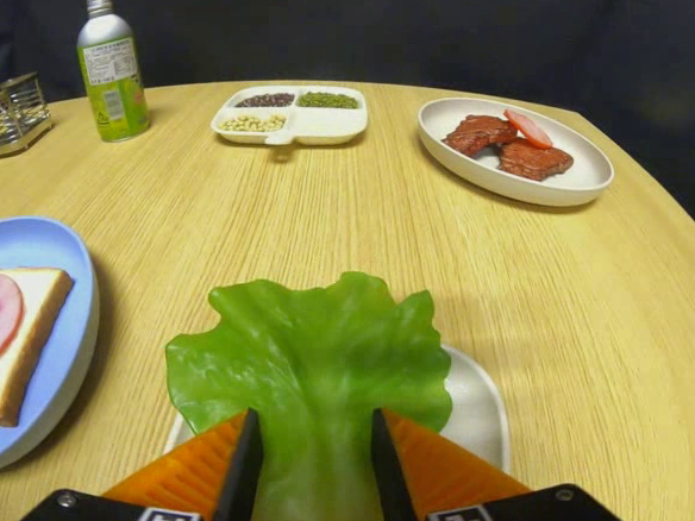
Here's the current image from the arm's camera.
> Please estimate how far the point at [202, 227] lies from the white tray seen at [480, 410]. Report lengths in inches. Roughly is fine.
Approximately 9 in.
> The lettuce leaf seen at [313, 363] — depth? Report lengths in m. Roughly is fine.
Approximately 0.15 m.
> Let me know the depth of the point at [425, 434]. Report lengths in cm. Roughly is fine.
Approximately 12 cm.
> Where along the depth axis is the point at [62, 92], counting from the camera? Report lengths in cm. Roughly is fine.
Approximately 62 cm.
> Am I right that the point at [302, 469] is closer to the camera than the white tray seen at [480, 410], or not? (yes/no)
Yes.
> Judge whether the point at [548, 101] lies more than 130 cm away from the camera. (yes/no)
No.
